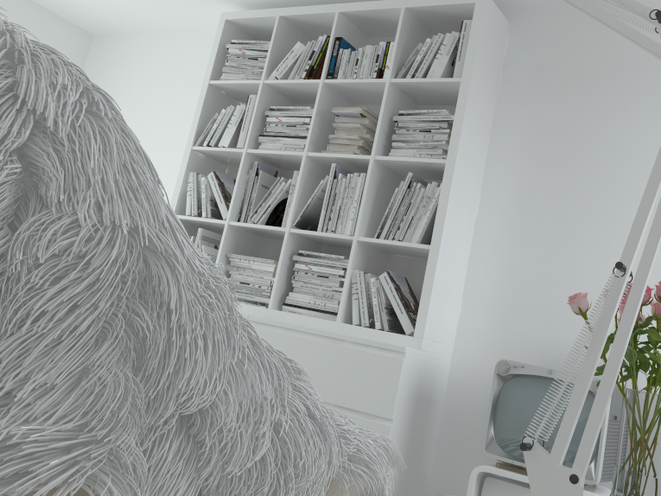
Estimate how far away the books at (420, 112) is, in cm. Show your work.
Opposite edges: (398, 112), (448, 111)
Real size ~ 23.2 cm
Apparent size = sqrt((448 - 398)**2 + (112 - 111)**2) = 50 px
Focal length ~ 770 px
Distance from the camera = focal length * real size / apparent size = 770 * 23.2 / 50 = 357.3 cm
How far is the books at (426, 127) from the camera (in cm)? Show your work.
Opposite edges: (394, 127), (451, 127)
Real size ~ 26.0 cm
Apparent size = 451 - 394 = 57 px
Distance from the camera = focal length * real size / apparent size = 770 * 26.0 / 57 = 351.2 cm
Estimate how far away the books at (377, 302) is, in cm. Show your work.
Opposite edges: (374, 275), (380, 329)
Real size ~ 23.5 cm
Apparent size = sqrt((380 - 374)**2 + (329 - 275)**2) = 54 px
Distance from the camera = focal length * real size / apparent size = 770 * 23.5 / 54 = 335.1 cm
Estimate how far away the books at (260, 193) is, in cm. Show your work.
Opposite edges: (261, 166), (250, 217)
Real size ~ 26.3 cm
Apparent size = sqrt((261 - 250)**2 + (217 - 166)**2) = 52 px
Distance from the camera = focal length * real size / apparent size = 770 * 26.3 / 52 = 389.4 cm
